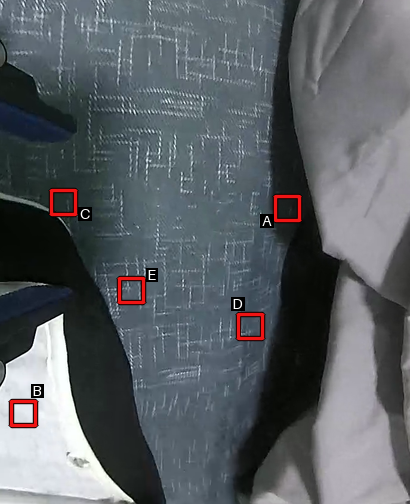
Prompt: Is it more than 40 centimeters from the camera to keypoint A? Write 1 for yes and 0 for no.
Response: 0

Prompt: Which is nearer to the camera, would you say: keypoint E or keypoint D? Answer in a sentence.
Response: It's keypoint E.

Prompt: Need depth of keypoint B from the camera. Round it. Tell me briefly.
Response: 15 centimeters.

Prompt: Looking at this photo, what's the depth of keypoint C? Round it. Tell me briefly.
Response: Approximately 14 centimeters.

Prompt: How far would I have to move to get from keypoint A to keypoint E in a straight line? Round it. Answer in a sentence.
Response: The distance is about 9 centimeters.

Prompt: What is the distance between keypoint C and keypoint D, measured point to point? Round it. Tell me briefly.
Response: Approximately 13 centimeters.

